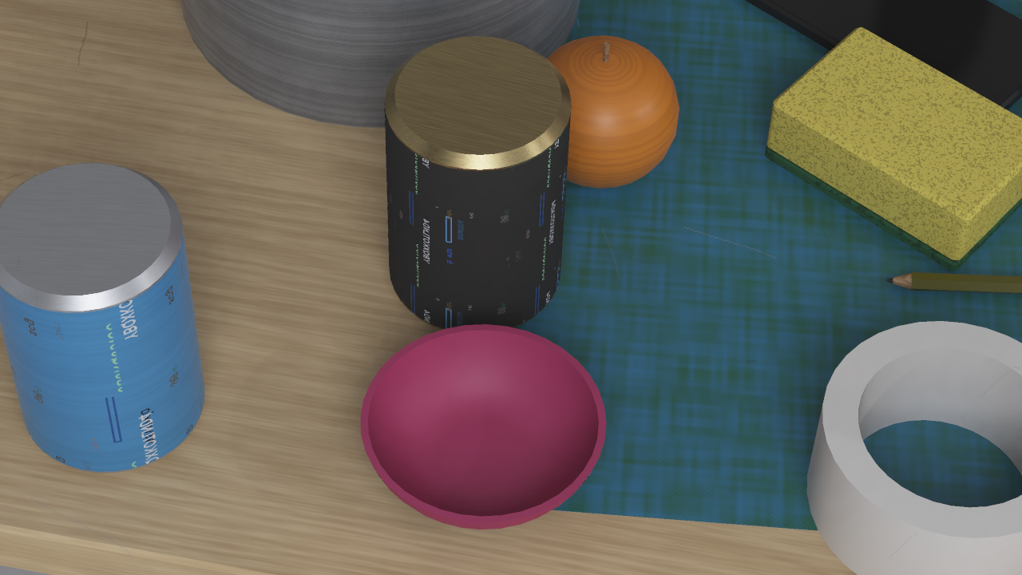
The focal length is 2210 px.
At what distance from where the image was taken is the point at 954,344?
2.879 ft

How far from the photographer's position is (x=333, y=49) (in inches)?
38.40

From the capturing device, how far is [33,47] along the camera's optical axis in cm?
104.1

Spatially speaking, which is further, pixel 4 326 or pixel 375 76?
pixel 375 76

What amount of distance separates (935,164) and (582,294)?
0.534 feet

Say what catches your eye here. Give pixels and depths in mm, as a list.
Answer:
- can [99,316]: 808 mm

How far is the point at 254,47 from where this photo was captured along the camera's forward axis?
0.994 meters

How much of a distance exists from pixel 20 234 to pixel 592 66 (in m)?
0.265

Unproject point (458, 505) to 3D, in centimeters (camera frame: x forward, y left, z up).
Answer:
(87.5, 2.1, -8.6)

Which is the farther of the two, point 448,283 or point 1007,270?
point 1007,270

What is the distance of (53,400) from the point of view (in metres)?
0.850

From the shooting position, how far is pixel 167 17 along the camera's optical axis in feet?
3.466

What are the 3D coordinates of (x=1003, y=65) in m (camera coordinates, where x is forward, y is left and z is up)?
(1.037, -0.231, 0.104)

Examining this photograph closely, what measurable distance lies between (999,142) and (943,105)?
31mm

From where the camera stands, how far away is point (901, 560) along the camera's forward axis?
2.756 ft

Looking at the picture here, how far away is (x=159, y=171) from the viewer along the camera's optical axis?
993 mm

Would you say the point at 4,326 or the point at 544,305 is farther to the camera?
the point at 544,305

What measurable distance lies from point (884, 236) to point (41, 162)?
378 mm
